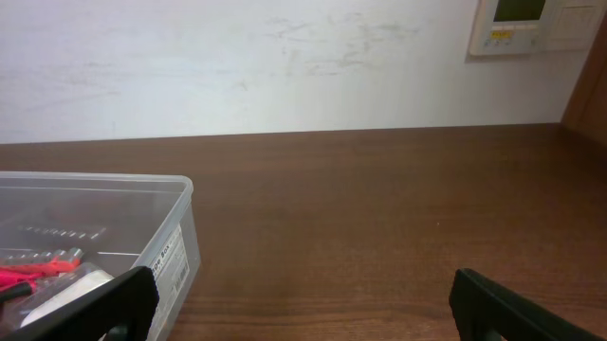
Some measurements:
lateral correction for the container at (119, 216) ... left
fingertip plane to the container ... 0.190m
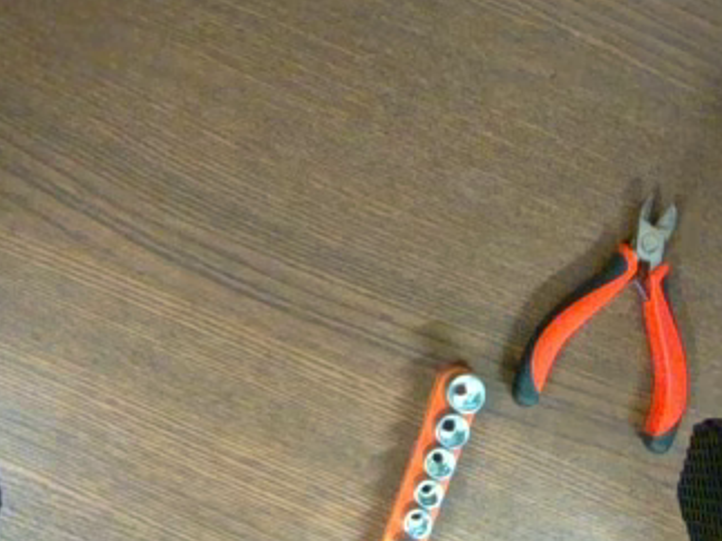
lateral correction for the pliers ... right
fingertip plane to the pliers ... 0.206m
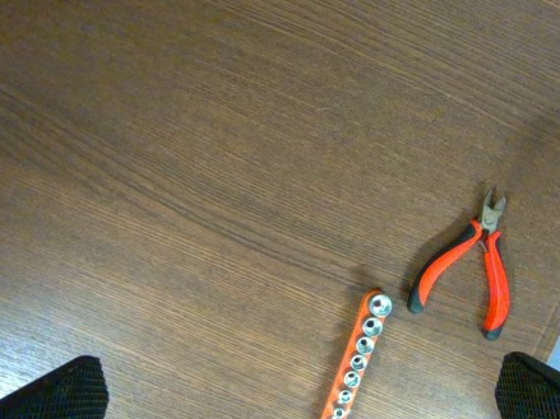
lateral correction for the pliers ... right
fingertip plane to the pliers ... 0.207m
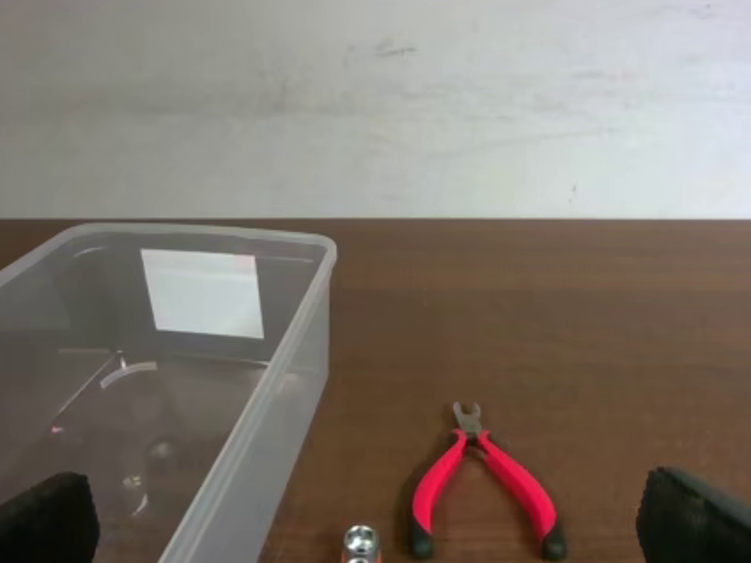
lateral correction for the pliers ... right
fingertip plane to the container at (119, 367) ... 0.275m
